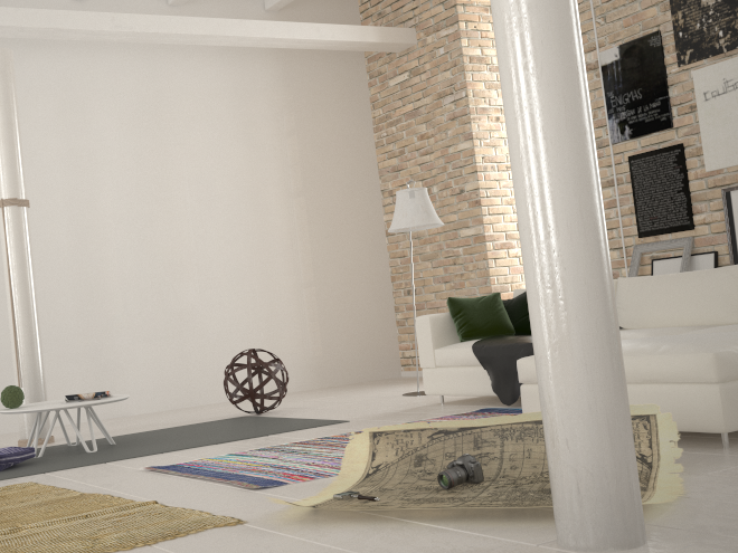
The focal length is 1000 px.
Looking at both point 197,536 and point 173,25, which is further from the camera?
point 173,25

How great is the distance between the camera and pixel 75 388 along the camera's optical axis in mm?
9054

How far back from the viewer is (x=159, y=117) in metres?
9.85

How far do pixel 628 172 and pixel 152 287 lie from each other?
442 cm

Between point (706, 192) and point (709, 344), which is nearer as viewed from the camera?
point (709, 344)

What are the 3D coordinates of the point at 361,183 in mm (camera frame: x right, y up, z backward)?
(-90, 1032, -11241)

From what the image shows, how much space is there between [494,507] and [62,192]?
685 centimetres

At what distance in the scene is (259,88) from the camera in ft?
34.7

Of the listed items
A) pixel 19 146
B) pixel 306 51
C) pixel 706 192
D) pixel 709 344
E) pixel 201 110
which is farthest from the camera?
pixel 306 51

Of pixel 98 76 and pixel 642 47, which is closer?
pixel 642 47

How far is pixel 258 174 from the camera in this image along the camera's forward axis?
412 inches

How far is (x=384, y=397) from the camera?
345 inches

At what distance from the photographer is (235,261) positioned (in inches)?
401

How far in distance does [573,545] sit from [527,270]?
2.58ft

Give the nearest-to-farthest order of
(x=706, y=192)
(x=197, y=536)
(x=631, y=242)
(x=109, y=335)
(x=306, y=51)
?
(x=197, y=536) < (x=706, y=192) < (x=631, y=242) < (x=109, y=335) < (x=306, y=51)

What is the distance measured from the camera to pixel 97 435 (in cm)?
767

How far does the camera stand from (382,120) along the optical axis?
11257 mm

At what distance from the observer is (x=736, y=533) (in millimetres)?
3011

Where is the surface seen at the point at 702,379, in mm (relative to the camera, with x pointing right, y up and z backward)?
(1378, -433, -4484)

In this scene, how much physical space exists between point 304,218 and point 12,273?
401cm

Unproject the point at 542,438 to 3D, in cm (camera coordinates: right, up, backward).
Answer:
(71, -67, -431)

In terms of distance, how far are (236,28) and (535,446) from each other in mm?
6275

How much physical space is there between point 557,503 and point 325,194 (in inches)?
322
